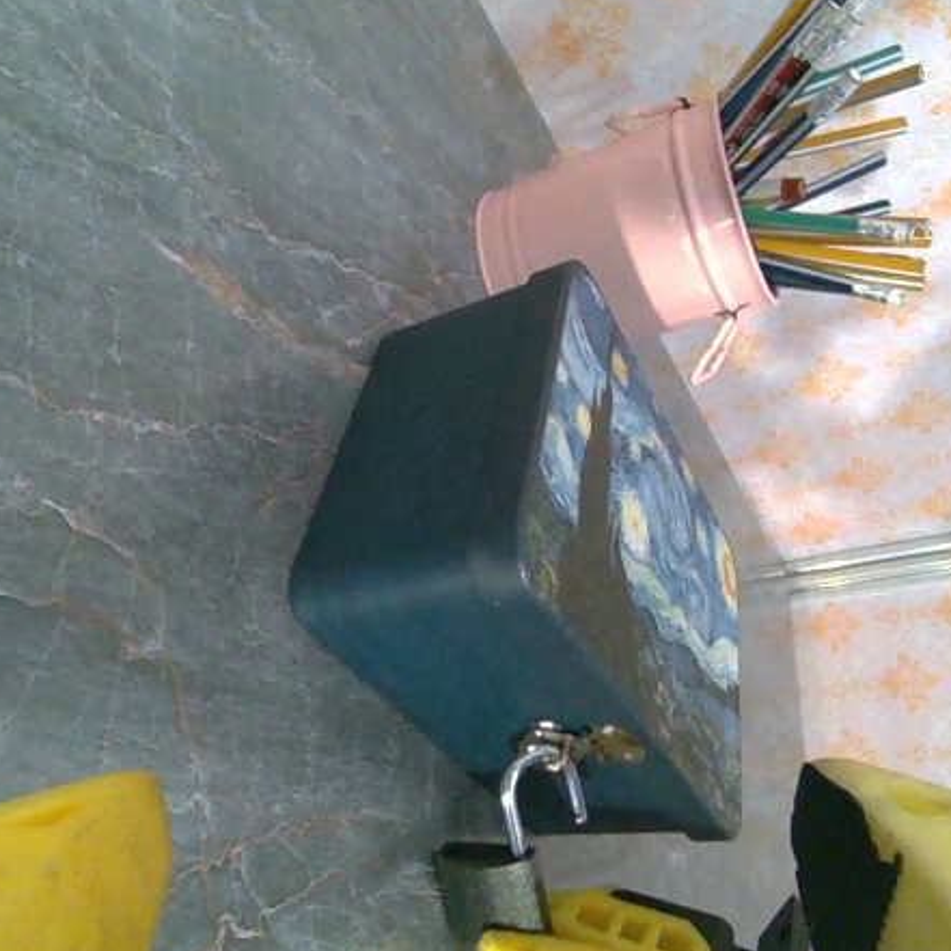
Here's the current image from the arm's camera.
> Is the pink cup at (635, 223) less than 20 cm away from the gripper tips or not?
No
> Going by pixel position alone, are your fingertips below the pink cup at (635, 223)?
Yes
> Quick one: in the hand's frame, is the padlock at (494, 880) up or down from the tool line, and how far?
14.0 cm down
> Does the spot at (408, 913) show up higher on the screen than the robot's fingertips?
No
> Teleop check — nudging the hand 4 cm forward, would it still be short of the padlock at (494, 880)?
Yes
